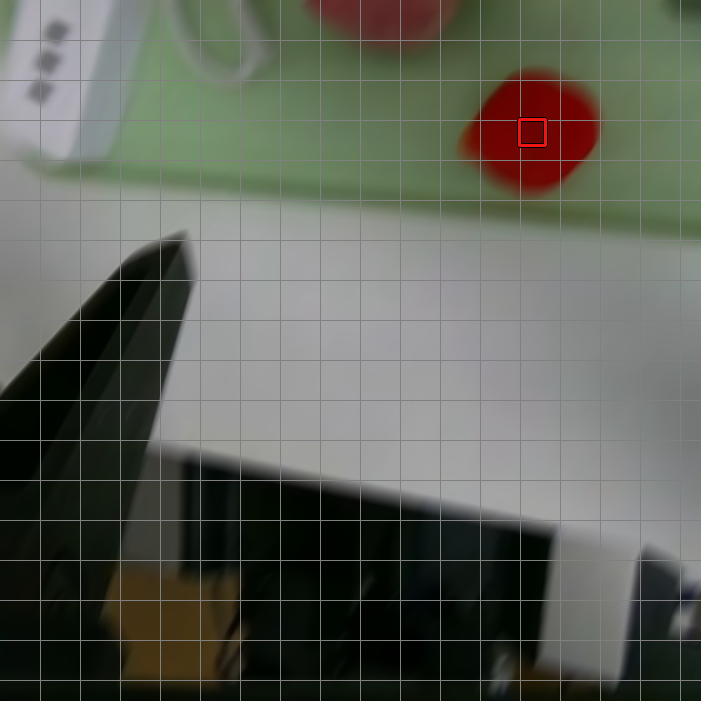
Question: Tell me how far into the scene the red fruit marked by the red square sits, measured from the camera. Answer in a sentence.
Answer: That's 287 mm.

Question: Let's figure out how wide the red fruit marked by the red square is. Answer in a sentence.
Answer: I'd put it at 44 mm.

